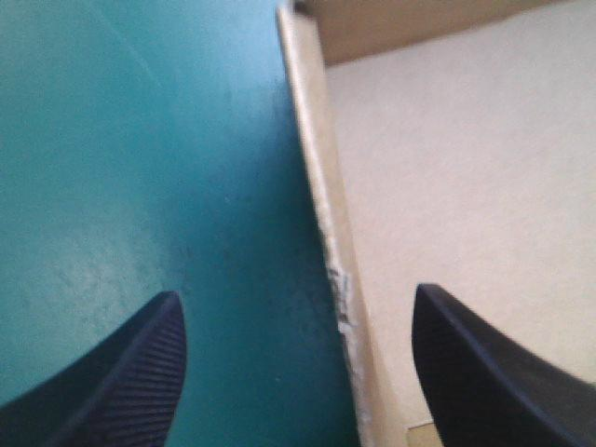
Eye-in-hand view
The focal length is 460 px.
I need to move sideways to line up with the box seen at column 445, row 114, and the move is 70mm right.
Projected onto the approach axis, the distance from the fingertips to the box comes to 115mm.
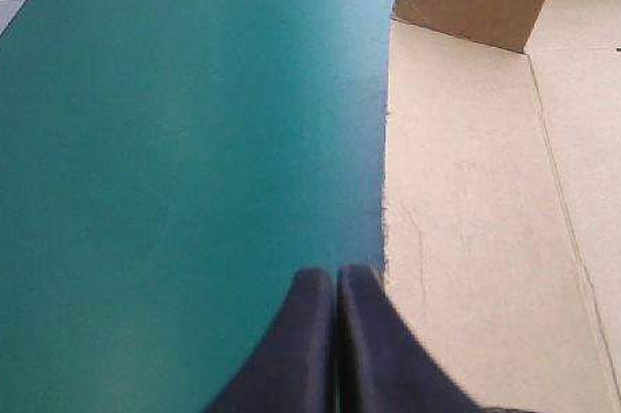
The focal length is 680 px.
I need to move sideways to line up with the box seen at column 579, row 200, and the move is 135mm right.
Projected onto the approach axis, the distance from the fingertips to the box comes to 230mm.
